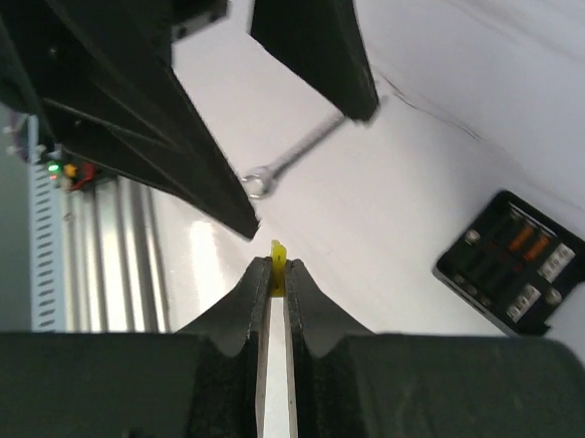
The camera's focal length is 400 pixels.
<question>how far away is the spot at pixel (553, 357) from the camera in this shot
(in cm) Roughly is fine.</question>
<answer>The camera is separated from the spot at pixel (553, 357) by 3 centimeters.</answer>
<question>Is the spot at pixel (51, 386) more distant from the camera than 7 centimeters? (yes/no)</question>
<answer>no</answer>
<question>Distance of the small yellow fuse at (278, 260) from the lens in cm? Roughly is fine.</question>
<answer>The distance between the camera and the small yellow fuse at (278, 260) comes out to 14 centimeters.</answer>
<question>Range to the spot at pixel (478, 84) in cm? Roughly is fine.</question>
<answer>Relative to the camera, the spot at pixel (478, 84) sits at a depth of 38 centimeters.</answer>
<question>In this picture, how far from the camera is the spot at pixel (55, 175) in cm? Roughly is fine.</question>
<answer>Judging by eye, the spot at pixel (55, 175) is 45 centimeters from the camera.</answer>
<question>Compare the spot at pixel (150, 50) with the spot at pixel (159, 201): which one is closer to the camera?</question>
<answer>Between the spot at pixel (150, 50) and the spot at pixel (159, 201), the one that comes first in depth is the spot at pixel (150, 50).</answer>
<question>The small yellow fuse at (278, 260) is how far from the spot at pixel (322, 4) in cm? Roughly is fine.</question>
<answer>A string stretched from the spot at pixel (322, 4) to the small yellow fuse at (278, 260) would measure 10 centimeters.</answer>
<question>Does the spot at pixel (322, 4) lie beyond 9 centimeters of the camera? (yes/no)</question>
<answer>yes</answer>
